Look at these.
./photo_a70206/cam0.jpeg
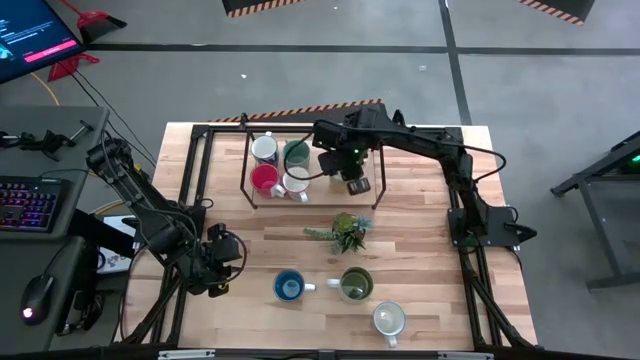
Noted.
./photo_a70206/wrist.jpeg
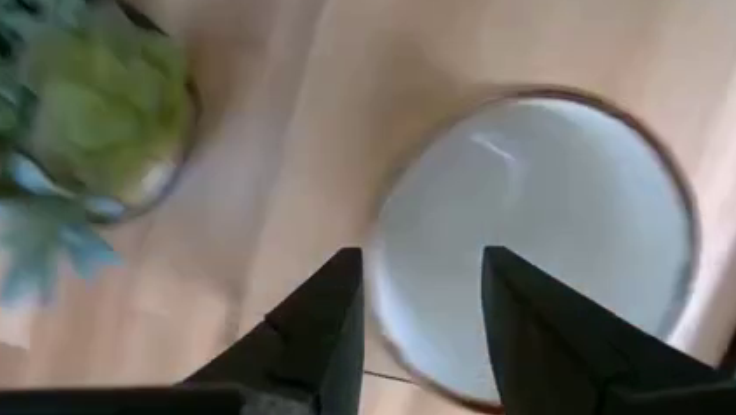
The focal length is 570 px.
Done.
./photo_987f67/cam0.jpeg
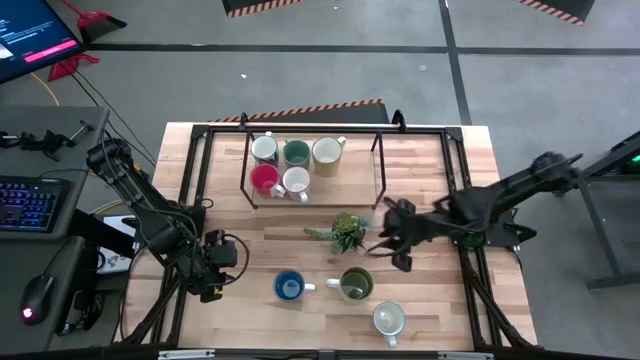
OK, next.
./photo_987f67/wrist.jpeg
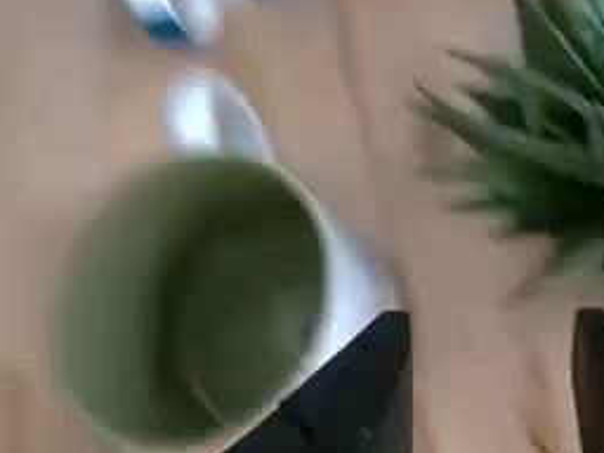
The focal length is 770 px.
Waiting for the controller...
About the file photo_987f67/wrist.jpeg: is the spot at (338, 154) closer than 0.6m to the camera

Yes

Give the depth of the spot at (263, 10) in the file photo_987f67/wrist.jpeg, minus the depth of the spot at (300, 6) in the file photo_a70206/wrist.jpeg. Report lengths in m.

0.088

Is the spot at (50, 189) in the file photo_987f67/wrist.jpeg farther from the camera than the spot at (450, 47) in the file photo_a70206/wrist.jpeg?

Yes

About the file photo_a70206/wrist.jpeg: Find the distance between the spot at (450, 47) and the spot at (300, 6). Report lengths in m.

0.083

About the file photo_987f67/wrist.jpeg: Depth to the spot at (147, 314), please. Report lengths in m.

0.304

